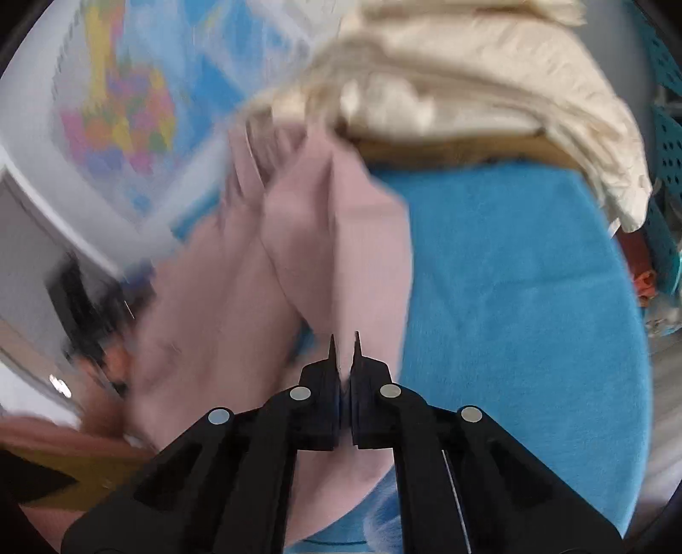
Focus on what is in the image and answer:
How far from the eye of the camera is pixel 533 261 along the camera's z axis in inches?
5.70

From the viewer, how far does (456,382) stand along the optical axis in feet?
0.459

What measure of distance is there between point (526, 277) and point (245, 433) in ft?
0.583

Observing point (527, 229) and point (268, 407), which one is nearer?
point (268, 407)

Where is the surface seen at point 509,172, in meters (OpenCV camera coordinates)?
(0.152, -0.092, 0.188)

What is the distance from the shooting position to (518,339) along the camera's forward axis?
13.0 cm

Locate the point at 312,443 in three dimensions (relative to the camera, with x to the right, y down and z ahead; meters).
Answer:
(-0.008, 0.049, 0.065)

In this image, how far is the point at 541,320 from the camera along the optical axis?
0.126 meters

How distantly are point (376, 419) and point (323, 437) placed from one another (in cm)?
1.6

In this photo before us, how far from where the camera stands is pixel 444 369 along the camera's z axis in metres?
0.149

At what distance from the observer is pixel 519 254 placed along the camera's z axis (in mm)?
153

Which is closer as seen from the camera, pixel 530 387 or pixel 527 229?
pixel 530 387

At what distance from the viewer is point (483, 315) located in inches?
5.94

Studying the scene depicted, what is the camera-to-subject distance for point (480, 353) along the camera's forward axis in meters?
0.141

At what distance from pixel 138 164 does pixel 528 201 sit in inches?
32.58

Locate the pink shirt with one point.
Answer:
(333, 239)

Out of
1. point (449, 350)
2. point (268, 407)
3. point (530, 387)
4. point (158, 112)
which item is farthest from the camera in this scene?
point (158, 112)

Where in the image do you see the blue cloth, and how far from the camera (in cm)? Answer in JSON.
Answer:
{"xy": [512, 298], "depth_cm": 14.4}
